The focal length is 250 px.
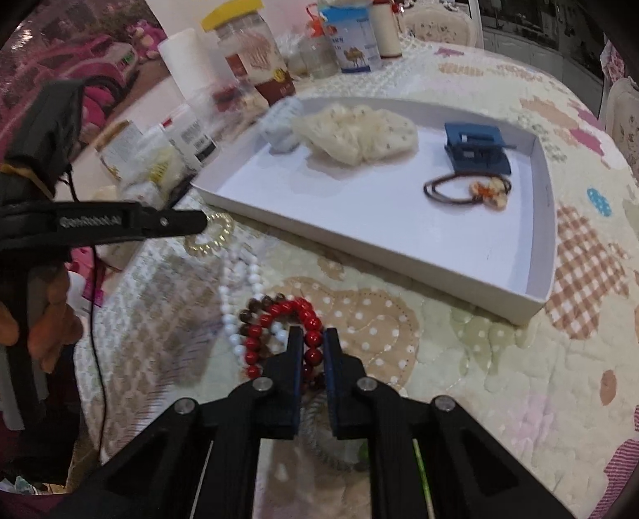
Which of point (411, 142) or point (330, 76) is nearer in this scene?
point (411, 142)

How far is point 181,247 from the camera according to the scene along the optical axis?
0.251 m

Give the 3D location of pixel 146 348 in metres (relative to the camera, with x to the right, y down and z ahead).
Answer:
(-0.164, 0.083, 0.188)

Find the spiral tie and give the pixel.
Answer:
(215, 235)

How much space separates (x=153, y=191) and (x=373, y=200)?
0.306m

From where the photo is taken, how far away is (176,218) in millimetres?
150

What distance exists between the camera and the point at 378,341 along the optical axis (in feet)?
0.472

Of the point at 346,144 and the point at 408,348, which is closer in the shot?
the point at 408,348

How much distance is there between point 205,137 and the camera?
1.031 feet

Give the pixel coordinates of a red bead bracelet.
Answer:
[279,322]

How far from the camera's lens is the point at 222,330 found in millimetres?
179

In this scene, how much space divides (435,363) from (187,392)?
17.6 centimetres

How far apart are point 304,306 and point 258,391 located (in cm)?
8.7

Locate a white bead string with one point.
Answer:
(238, 284)

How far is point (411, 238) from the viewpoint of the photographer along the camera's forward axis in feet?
0.571

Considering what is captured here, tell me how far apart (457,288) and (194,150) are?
36.1cm

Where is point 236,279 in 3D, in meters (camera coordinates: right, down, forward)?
(-0.069, 0.016, 0.202)

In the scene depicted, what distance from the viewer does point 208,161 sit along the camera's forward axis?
33.4 centimetres

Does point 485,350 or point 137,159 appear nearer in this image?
point 485,350

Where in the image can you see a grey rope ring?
[320, 437]

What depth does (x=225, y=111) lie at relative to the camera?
364 mm
